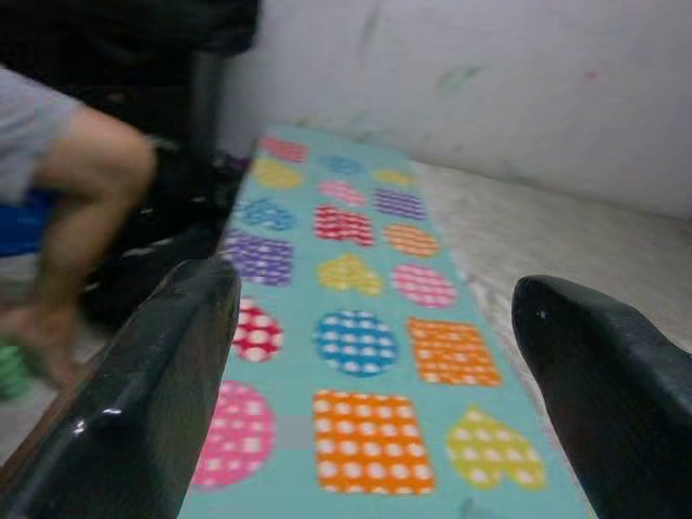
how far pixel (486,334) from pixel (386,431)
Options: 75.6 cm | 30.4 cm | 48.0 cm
30.4 cm

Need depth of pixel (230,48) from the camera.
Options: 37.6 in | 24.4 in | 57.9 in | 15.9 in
37.6 in

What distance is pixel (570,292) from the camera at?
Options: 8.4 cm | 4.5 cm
8.4 cm

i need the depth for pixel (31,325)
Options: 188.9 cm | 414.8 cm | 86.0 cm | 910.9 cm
86.0 cm

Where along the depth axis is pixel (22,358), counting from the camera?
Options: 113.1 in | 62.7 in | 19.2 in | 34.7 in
34.7 in

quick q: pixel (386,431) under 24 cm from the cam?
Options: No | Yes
No

